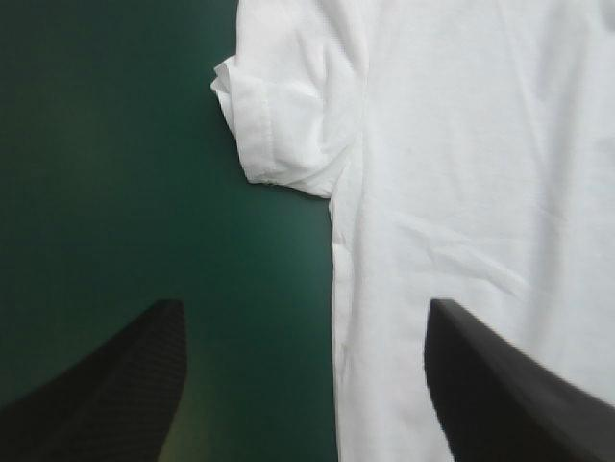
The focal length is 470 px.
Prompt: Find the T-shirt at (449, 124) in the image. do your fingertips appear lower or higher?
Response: Lower.

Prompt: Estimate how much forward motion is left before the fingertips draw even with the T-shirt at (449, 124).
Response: 22.6 centimeters.

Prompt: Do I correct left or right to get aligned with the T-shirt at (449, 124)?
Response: Right.

